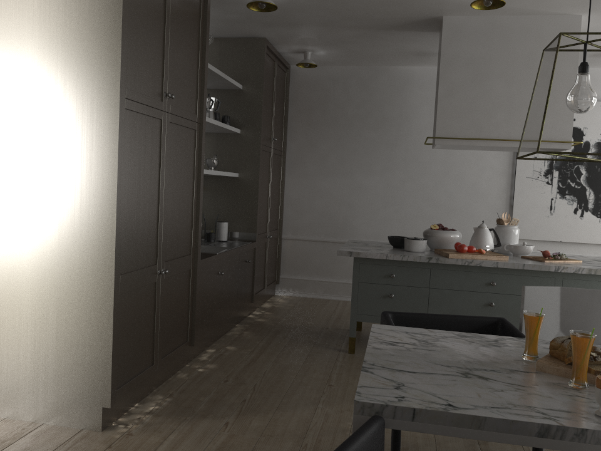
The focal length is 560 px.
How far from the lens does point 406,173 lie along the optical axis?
218 inches

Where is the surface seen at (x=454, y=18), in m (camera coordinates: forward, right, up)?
(3.86, 1.07, 1.44)

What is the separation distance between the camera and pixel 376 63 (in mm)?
5417

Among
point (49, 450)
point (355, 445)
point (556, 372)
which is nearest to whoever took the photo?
point (355, 445)

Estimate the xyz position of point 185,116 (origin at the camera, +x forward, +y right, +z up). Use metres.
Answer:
(3.14, -0.65, 0.62)

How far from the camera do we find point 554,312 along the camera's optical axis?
2.53m

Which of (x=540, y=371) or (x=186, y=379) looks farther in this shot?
(x=186, y=379)

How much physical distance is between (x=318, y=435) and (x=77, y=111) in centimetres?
181

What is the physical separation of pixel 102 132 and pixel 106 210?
34 cm

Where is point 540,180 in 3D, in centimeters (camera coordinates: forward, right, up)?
(527, 227, 43)

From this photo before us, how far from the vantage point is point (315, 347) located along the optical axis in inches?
156

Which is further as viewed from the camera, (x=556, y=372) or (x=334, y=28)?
(x=334, y=28)

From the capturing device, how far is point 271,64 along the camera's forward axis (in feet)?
16.5

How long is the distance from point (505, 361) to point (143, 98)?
1.93 m

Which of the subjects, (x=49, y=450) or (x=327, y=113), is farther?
(x=327, y=113)

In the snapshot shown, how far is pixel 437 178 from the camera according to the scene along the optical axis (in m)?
5.48

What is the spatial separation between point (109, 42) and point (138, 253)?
3.21 ft

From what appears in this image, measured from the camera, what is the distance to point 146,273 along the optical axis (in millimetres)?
2770

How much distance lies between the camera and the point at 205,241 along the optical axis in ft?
14.8

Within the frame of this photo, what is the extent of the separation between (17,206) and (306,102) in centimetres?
365

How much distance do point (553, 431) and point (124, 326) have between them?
74.7 inches

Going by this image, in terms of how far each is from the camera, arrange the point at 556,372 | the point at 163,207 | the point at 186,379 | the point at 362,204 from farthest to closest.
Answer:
the point at 362,204 > the point at 186,379 > the point at 163,207 > the point at 556,372

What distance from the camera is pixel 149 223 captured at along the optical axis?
2797mm
